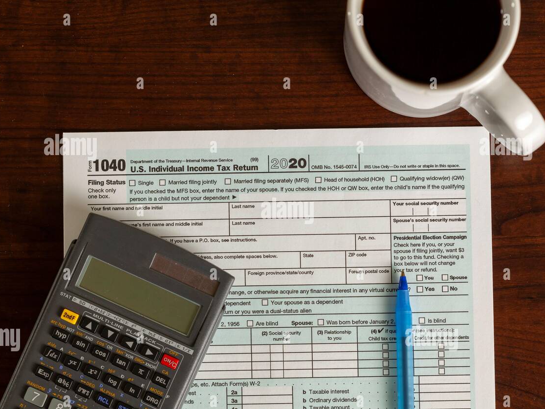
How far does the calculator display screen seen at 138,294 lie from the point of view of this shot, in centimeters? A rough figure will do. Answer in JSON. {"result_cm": 33}
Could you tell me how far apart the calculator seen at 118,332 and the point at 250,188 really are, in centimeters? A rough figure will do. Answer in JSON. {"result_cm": 10}
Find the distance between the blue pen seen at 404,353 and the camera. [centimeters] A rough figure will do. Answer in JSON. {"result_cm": 35}
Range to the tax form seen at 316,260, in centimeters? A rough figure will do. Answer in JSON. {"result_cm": 35}
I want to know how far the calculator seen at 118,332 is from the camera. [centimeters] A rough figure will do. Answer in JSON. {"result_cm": 33}
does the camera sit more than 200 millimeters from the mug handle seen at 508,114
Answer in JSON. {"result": true}
